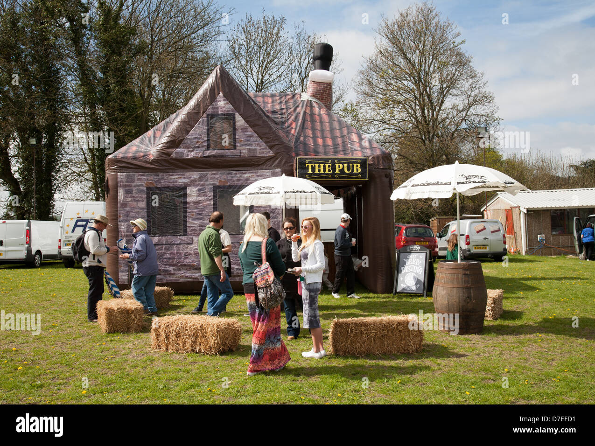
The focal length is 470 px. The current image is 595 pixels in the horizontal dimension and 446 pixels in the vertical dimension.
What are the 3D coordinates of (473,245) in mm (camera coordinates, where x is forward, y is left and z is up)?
(20214, -7511, -966)

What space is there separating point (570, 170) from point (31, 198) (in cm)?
4456

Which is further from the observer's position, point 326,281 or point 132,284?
point 326,281

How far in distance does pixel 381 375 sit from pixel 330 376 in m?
0.58

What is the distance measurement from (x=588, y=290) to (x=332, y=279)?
618 cm

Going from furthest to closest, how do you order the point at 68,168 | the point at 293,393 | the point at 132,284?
1. the point at 68,168
2. the point at 132,284
3. the point at 293,393

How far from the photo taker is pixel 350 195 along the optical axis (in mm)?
14271

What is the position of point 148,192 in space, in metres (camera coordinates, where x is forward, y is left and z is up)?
(11.00, 3.47, 0.71)

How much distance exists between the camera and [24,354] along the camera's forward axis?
6.39 m

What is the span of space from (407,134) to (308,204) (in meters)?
24.3

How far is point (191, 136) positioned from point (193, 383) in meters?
7.19

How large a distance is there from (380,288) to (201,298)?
4.35 m

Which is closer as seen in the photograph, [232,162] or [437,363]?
[437,363]

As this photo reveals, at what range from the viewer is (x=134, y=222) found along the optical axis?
28.1 feet

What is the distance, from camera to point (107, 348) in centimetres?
665

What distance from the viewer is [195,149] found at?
1105 centimetres

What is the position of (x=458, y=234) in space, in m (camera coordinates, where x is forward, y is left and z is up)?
(8.85, -3.02, -0.21)

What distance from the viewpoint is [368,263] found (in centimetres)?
1127

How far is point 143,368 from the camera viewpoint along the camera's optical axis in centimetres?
567

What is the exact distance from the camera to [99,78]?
2378 cm

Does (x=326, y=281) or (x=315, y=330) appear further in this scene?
(x=326, y=281)

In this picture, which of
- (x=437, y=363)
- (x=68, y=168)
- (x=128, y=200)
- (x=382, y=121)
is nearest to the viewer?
(x=437, y=363)

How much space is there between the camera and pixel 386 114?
31.7m
